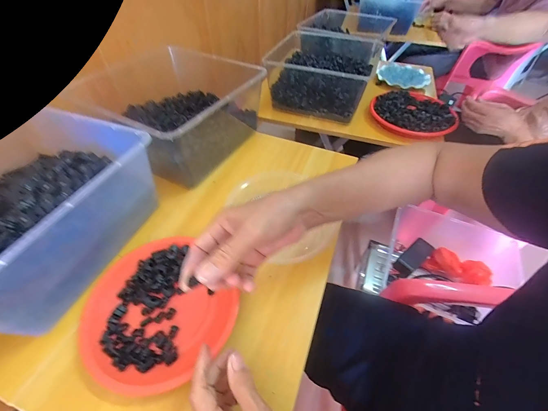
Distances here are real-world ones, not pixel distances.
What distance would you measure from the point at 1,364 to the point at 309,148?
609 mm

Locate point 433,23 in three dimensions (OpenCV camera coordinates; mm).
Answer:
(863, -985, 1331)

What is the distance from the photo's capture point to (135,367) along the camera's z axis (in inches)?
11.47

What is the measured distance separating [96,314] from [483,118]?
0.881 metres

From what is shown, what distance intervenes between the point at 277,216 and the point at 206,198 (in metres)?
0.310

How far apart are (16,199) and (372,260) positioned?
2.623ft

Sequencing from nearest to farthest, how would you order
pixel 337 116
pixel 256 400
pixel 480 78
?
pixel 256 400, pixel 337 116, pixel 480 78

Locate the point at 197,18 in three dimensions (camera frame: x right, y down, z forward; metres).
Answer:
(-0.255, -0.620, 0.815)

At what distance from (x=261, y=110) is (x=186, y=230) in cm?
43.8

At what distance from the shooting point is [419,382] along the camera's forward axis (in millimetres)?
334

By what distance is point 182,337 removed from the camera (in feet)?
1.056

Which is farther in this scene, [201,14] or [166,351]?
[201,14]

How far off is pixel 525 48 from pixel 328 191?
5.188 ft

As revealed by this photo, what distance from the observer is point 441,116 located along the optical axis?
682 millimetres

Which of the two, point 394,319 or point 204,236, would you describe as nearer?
point 204,236

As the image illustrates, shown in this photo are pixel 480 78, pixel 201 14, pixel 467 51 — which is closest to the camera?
pixel 201 14

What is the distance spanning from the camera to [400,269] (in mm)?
699

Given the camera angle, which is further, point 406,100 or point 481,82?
point 481,82

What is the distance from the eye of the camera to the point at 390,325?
0.406 meters

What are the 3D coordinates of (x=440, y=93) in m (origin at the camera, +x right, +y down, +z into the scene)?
(0.736, -0.493, 1.082)

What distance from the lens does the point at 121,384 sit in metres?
0.273

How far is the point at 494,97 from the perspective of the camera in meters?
0.836

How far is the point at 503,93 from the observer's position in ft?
2.822
